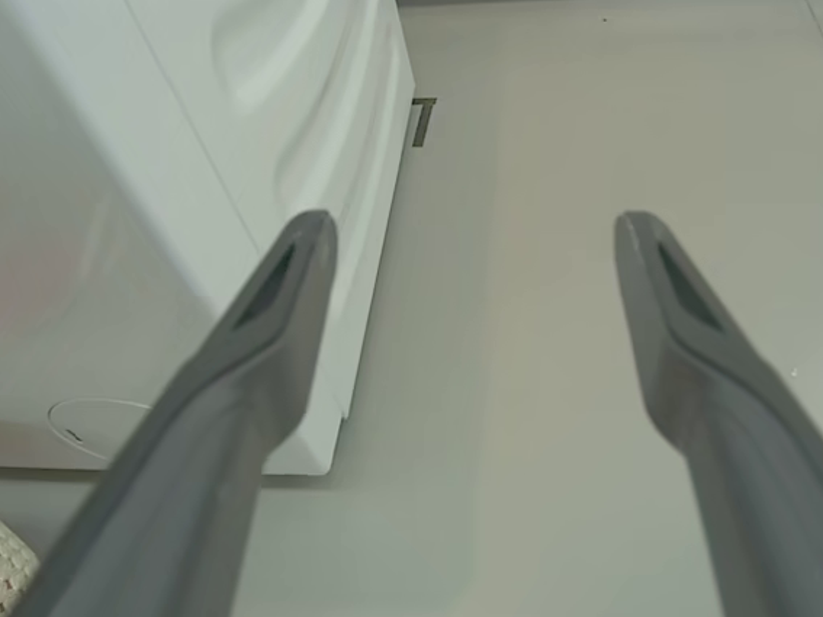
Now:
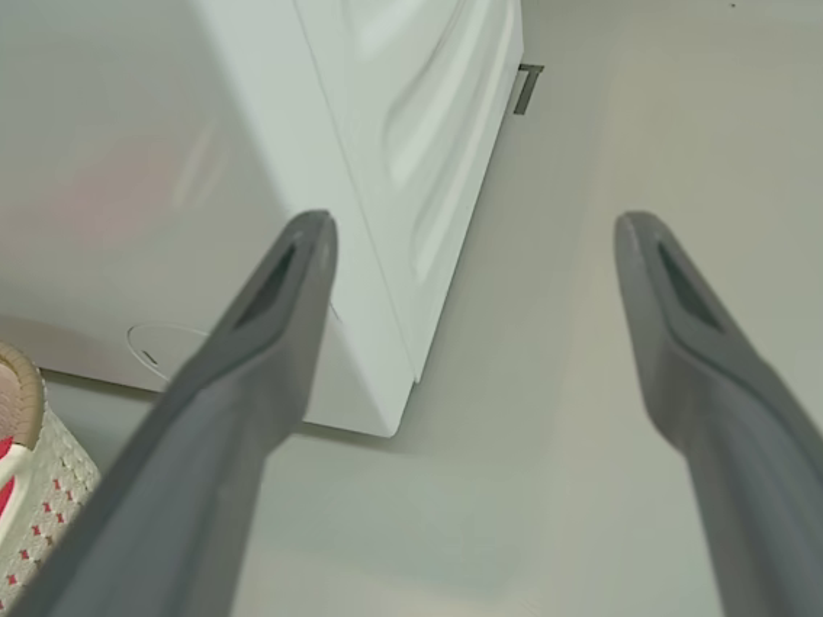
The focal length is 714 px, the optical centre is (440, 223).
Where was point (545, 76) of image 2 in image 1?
[438, 107]
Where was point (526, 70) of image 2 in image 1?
[419, 104]
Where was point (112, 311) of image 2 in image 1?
[31, 395]
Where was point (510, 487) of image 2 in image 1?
[449, 503]
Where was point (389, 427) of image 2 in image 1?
[323, 465]
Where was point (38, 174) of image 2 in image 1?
out of view
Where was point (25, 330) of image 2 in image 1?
out of view
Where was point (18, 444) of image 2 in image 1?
out of view
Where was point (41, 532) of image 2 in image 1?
out of view
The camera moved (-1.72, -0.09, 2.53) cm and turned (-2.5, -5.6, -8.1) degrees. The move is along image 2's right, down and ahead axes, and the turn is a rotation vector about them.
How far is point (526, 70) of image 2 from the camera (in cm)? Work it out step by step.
Same point in image 1: (419, 104)
Lens distortion: small
Without the rotation = (419, 104) rotated by (2.5, 5.6, 8.1) degrees = (508, 75)
Disparity in x = 508 - 526 = -18 px
Pixels from centre = 508 - 440 = 68 px
Depth = (focal length * move right - pixels from centre * move ahead) / disparity = (714 * (-1.72) - 68 * 2.53) / (-18) = (-1228.08 - 172.04) / (-18) = -1400.12 / (-18) = 77.8 cm
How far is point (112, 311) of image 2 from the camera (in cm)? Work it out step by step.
Same point in image 1: (31, 395)
Lens distortion: small
Without the rotation = (31, 395) rotated by (2.5, 5.6, 8.1) degrees = (105, 304)
Disparity in x = 105 - 112 = -7 px, too small to triangulate
Depth by eye ~ 41.5 cm
